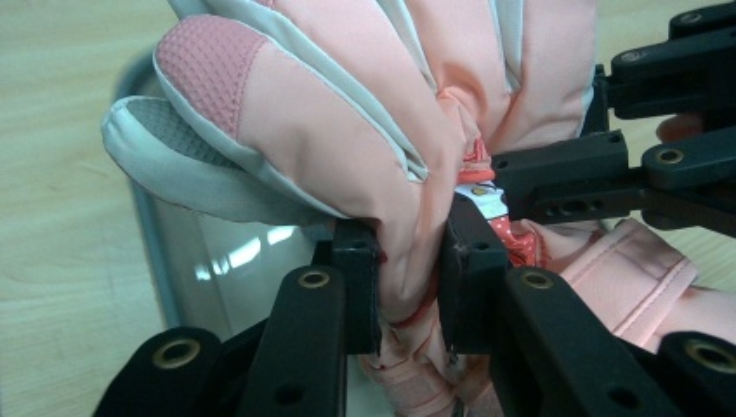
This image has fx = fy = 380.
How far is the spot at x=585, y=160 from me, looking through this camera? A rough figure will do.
Looking through the camera, the spot at x=585, y=160 is about 3 inches away.
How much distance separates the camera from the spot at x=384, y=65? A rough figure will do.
Relative to the camera, the spot at x=384, y=65 sits at a depth of 3 inches.
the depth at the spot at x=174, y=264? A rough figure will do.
Along the camera's viewing axis, the spot at x=174, y=264 is 9 inches out.
